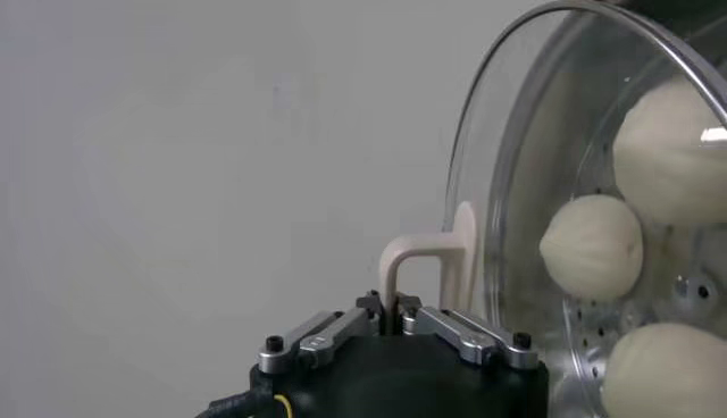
> Please tell me the depth of point x=72, y=389 as seen from the camera. Roughly is fine. Answer in a sentence.
Looking through the camera, point x=72, y=389 is about 57 cm away.
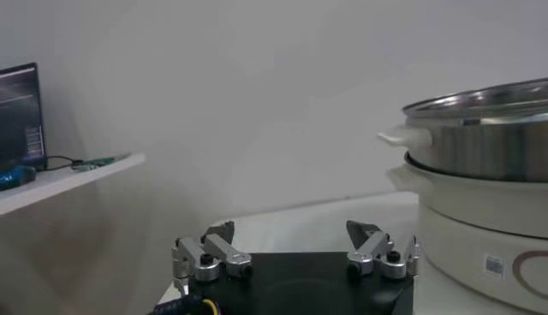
> Please tell me the depth of the side table at x=51, y=182 as seen from the camera. Roughly is fine. Answer in a sentence.
Looking through the camera, the side table at x=51, y=182 is about 40 cm away.
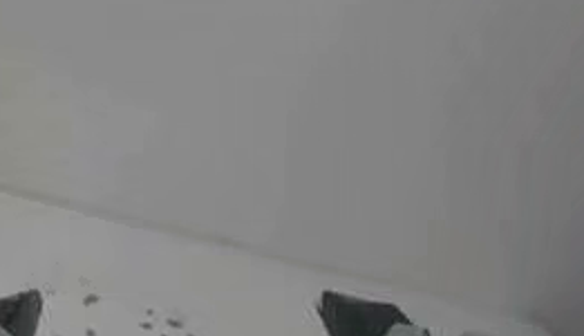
> Please tell me the depth of point x=450, y=187 as seen from the camera. Roughly is fine. Answer in a sentence.
Looking through the camera, point x=450, y=187 is about 58 cm away.
